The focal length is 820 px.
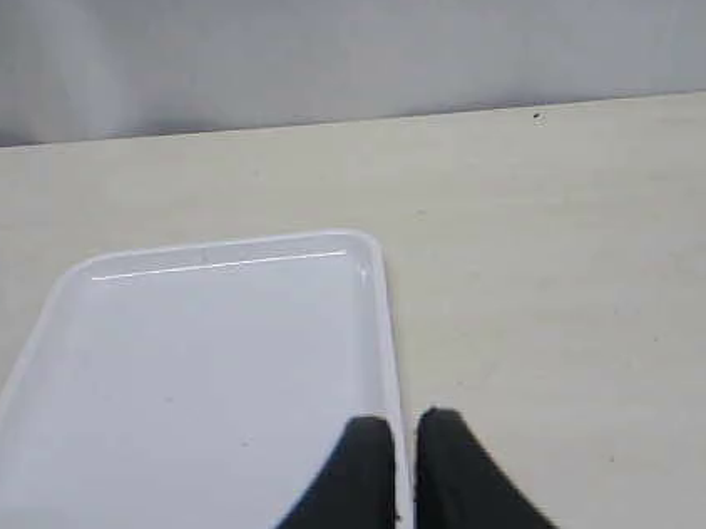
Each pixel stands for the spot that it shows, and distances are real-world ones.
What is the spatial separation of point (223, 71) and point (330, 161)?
123 millimetres

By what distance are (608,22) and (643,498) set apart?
410 mm

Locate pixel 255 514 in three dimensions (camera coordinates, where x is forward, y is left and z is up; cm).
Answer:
(35.1, 4.2, -10.7)

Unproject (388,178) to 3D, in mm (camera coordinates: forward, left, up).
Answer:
(594, -26, 62)

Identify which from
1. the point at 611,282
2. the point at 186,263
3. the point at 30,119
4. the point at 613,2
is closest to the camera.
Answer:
the point at 611,282

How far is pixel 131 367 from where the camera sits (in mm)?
444

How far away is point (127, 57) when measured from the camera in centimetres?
66.8

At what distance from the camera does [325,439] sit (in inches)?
15.06

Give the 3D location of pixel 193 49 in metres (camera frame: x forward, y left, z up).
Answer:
(0.661, 0.126, 0.170)

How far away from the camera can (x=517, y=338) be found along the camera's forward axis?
42.8 centimetres

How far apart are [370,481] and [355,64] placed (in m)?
0.59

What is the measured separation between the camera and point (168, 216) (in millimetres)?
581

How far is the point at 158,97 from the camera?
27.07 inches

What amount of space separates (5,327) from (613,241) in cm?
36.3

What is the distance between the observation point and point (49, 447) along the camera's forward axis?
39.9 cm

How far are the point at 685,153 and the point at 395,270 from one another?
23.7cm

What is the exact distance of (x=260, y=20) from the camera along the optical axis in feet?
2.11

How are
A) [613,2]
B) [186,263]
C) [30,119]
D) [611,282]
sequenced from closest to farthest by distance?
[611,282] → [186,263] → [613,2] → [30,119]

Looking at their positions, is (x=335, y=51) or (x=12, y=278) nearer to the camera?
(x=12, y=278)

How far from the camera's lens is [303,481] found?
0.36 metres

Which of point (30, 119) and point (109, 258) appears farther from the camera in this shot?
point (30, 119)

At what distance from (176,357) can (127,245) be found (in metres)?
0.14
